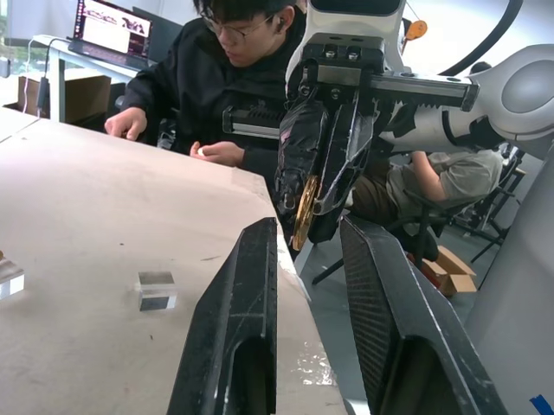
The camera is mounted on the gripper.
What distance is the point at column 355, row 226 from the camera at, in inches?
That's 3.8 in.
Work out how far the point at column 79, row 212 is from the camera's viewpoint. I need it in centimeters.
36.8 cm or so.
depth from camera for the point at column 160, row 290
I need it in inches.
Somewhere near 11.1 in.
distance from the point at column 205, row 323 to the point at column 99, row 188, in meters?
I get 0.421 m.
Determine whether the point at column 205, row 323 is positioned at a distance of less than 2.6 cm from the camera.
No
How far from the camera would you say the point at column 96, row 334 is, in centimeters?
24.4 cm, roughly.
